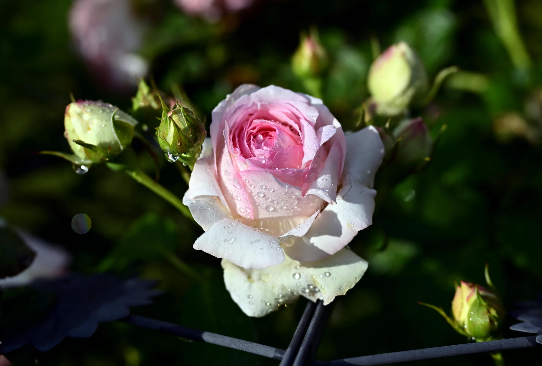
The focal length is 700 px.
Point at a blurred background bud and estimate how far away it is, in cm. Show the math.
Position in the image: (475, 311)
Edge pixels: (454, 295), (501, 338)
Span in pixels = sqrt((501 - 454)^2 + (338 - 295)^2) = 64 px
Real span: about 2.3 cm
Distance from the camera = focal length * real span / span in pixels = 700 * 2.3 / 64 = 25.2 cm
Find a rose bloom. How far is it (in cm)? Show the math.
Position in the image: (282, 196)
Edge pixels: (274, 86), (290, 300)
Span in pixels = sqrt((290 - 274)^2 + (300 - 86)^2) = 215 px
Real span: about 7.4 cm
Distance from the camera = focal length * real span / span in pixels = 700 * 7.4 / 215 = 24.1 cm
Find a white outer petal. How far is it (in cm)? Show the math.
Position in the image: (292, 285)
Edge pixels: (229, 291), (366, 269)
Span in pixels = sqrt((366 - 229)^2 + (291 - 269)^2) = 139 px
Real span: about 4.8 cm
Distance from the camera = focal length * real span / span in pixels = 700 * 4.8 / 139 = 24.2 cm
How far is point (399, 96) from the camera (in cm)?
30.8
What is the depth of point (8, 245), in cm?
28.5
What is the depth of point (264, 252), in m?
0.226
